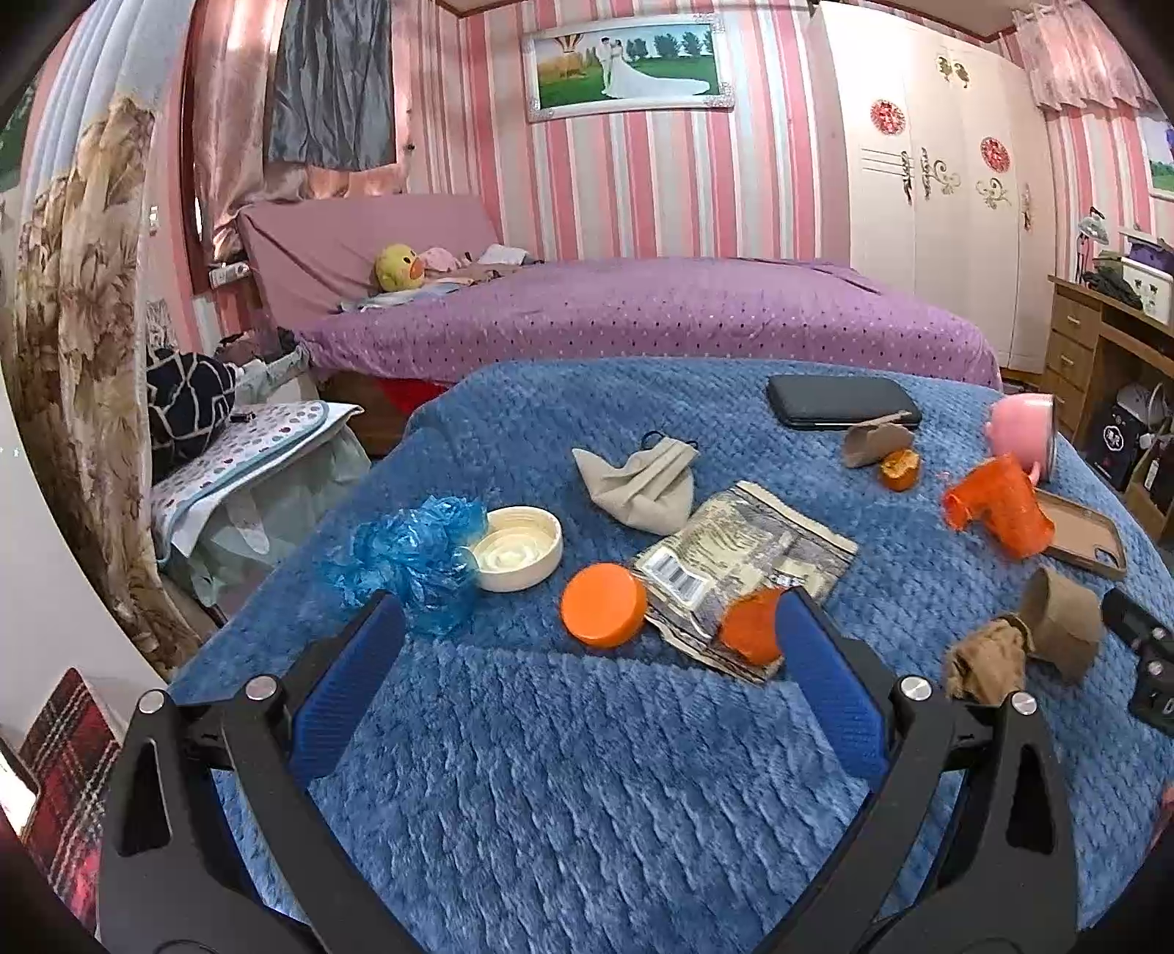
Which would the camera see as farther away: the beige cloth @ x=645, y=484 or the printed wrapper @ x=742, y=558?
The beige cloth
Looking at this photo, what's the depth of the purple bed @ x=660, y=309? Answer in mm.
1019 mm
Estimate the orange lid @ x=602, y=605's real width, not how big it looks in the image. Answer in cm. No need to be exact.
4 cm
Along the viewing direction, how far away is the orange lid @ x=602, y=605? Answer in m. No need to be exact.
0.20 m
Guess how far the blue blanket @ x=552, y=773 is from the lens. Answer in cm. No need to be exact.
14 cm
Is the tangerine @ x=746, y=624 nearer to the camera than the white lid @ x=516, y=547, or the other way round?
The tangerine
